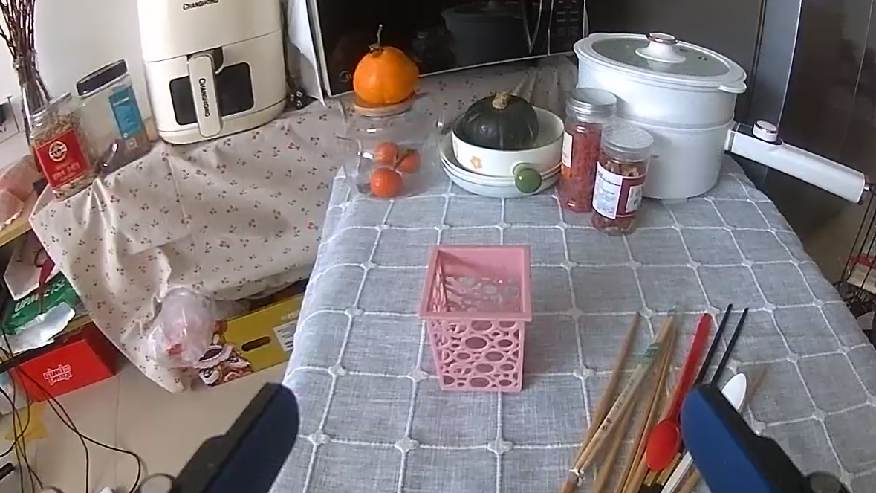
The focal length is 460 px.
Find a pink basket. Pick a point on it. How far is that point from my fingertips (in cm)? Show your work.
Where the fingertips would meet: at (487, 378), depth ~ 13.1 cm
Pink basket: at (477, 297), depth ~ 38.5 cm
Ahead = object depth - fingertip depth = 38.5 - 13.1 = 25.4 cm
Right of the fingertips ~ -0.9 cm
Down from the fingertips ~ -0.3 cm
Straight-line distance = sqrt(ahead**2 + right**2 + down**2) = sqrt(25.4**2 + (-0.9)**2 + (-0.3)**2) = 25.4 cm
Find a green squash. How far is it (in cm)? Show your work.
Location: (501, 122)
Opposite edges: (461, 117), (538, 123)
Size in the image = sqrt((538 - 461)**2 + (123 - 117)**2) = 77 px
Physical size ~ 9.9 cm
Depth = focal length * physical size / size in the image = 460 * 9.9 / 77 = 59.1 cm
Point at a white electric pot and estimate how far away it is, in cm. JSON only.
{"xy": [675, 88], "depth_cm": 45.7}
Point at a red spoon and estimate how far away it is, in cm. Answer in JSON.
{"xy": [666, 434], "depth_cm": 30.7}
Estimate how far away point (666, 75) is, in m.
0.460
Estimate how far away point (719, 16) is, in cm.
63.2
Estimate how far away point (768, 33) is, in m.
0.562
